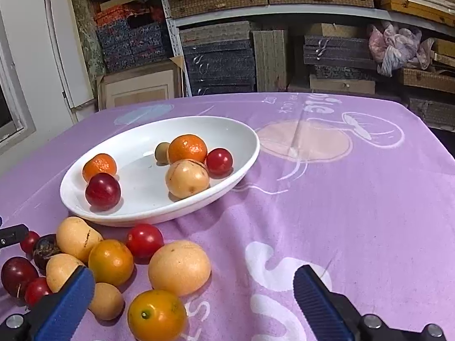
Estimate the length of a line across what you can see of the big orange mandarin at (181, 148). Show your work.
Physical size ≈ 4.5 cm
Endpoints: (168, 149), (206, 147)
Size in pixels = √((206 − 168)² + (149 − 147)²) = 38 px
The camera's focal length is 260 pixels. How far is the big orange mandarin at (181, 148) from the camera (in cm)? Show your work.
Distance = focal length × physical size / size in pixels = 260 × 4.5 / 38 = 30.8 cm
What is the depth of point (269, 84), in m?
1.23
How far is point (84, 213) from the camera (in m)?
0.23
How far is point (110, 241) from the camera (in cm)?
19.7
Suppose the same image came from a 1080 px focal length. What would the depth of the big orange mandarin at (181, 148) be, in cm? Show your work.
Distance = focal length × physical size / size in pixels = 1080 × 4.5 / 38 = 127.9 cm
